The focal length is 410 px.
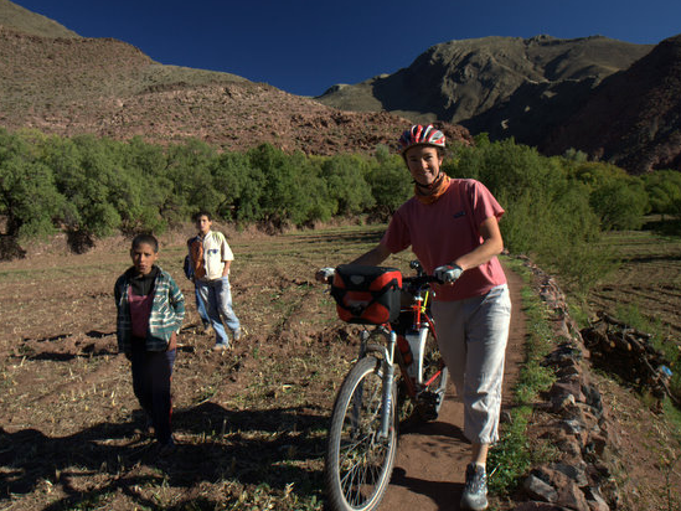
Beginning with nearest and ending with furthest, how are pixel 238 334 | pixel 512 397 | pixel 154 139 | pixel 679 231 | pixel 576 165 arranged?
1. pixel 512 397
2. pixel 238 334
3. pixel 679 231
4. pixel 154 139
5. pixel 576 165

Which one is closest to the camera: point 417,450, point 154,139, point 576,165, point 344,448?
point 344,448

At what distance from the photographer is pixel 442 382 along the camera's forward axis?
412cm

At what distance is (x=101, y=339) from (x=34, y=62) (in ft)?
290

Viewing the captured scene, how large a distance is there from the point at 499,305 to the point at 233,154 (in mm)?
41914

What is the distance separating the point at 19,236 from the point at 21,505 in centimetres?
2661

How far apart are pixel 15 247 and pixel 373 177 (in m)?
46.7

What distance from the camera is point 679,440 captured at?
7.43 m

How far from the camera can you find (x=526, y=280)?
11.4 meters

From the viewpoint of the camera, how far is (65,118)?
182 ft

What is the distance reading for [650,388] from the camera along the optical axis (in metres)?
8.66

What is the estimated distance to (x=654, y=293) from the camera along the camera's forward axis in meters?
22.0

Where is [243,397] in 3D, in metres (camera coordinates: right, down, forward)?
(-1.21, 1.76, 5.06)

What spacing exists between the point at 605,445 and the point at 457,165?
3555 centimetres

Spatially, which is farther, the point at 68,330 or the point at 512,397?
the point at 68,330

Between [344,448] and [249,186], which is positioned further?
[249,186]

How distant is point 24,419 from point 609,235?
5919 cm

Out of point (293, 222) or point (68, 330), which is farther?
point (293, 222)

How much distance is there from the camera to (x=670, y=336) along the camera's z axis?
14977mm

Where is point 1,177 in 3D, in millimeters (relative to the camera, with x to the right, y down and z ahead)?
(-19305, -4433, 22508)

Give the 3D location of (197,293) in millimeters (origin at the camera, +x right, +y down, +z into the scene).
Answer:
(-2464, 643, 6926)

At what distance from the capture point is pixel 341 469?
2768 millimetres

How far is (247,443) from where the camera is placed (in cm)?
401
